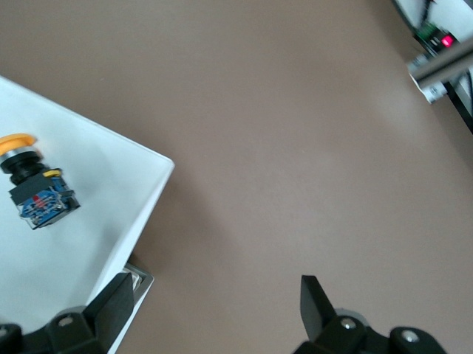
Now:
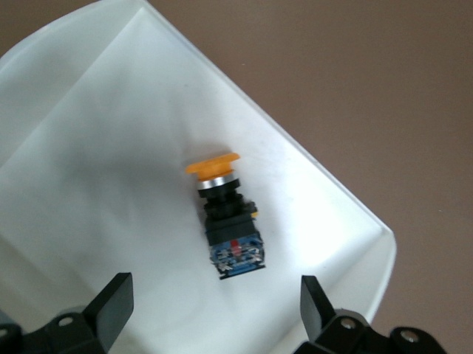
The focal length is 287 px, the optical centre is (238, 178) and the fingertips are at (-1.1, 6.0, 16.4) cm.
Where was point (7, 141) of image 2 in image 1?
out of view
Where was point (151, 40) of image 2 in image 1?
out of view
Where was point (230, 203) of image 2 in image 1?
[25, 169]
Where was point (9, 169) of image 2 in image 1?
out of view
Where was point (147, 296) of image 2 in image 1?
out of view
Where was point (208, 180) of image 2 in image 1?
[2, 155]
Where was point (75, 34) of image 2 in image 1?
out of view
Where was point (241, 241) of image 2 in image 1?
[40, 195]
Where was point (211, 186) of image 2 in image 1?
[4, 159]
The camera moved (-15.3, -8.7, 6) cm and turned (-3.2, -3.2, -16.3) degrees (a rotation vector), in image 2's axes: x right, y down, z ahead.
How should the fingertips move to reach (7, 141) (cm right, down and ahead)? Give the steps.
Match in image 1: out of view, so can't triangulate
Depth ≈ 19.6 cm
Right of the camera ≈ -16.0 cm
Down from the camera ≈ -2.6 cm
From the fingertips = (right, down, depth) − fingertips = (-16.0, -2.6, 19.6) − (-1.1, 6.0, 16.4) = (-14.9, -8.6, 3.2) cm
Is that point where the fingertips would close? no
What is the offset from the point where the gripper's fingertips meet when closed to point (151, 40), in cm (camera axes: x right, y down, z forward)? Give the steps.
Match in image 1: out of view, so can't triangulate
Depth ≈ 20.4 cm
Right of the camera = (x − centre x) × depth / focal length = (151 − 238) × 20.4 / 287 = -6.2 cm
Down from the camera = (y − centre y) × depth / focal length = (40 − 178) × 20.4 / 287 = -9.8 cm
From the fingertips = (right, down, depth) − fingertips = (-6.2, -9.8, 20.4) − (-1.1, 6.0, 16.4) = (-5.1, -15.8, 4.0) cm
Is that point where the fingertips would close? no
